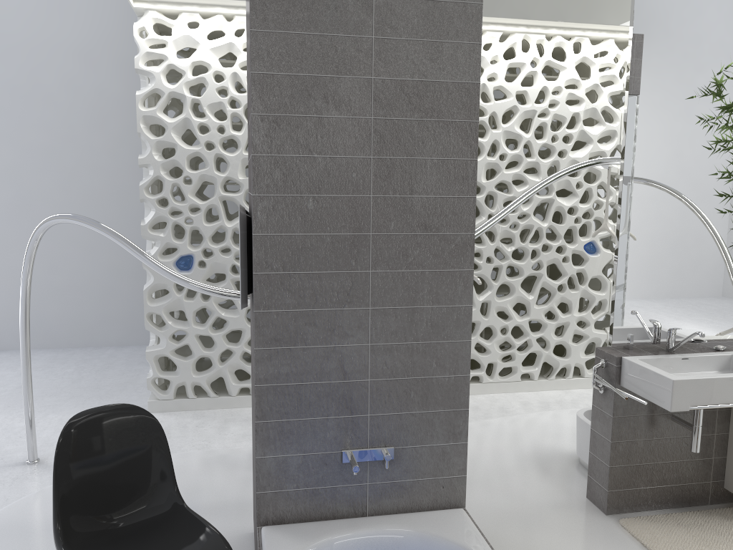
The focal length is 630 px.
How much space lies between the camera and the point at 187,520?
7.70 feet

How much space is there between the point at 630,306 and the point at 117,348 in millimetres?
5677

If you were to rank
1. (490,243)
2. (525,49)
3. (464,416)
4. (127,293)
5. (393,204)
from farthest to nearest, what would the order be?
(127,293) > (525,49) > (490,243) > (464,416) > (393,204)

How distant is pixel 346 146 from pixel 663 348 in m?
2.18

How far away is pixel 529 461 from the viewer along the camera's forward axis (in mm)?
3945

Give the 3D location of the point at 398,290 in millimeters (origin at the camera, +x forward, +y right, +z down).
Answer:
(2289, 115, 56)

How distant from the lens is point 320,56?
212 cm

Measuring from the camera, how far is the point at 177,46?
4.81 meters

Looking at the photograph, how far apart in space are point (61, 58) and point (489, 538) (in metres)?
6.33

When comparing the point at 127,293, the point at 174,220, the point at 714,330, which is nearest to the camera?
the point at 714,330

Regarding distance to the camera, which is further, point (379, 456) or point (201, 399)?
point (201, 399)

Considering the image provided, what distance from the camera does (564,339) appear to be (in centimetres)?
576

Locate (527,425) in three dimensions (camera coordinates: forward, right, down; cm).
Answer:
(455, 116, 107)

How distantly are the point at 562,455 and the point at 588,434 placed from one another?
1.11 ft

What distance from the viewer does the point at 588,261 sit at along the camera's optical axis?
5704mm

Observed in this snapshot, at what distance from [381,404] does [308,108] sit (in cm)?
109

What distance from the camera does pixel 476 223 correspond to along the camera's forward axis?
544 centimetres

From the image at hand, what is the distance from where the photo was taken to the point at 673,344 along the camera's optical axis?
129 inches

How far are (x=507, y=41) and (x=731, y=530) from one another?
12.8 ft

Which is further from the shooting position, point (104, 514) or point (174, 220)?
point (174, 220)

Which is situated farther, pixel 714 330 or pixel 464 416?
pixel 714 330

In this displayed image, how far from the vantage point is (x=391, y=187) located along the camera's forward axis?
2.23 meters

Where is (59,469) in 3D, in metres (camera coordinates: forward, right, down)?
(2.22, -1.07, 0.68)
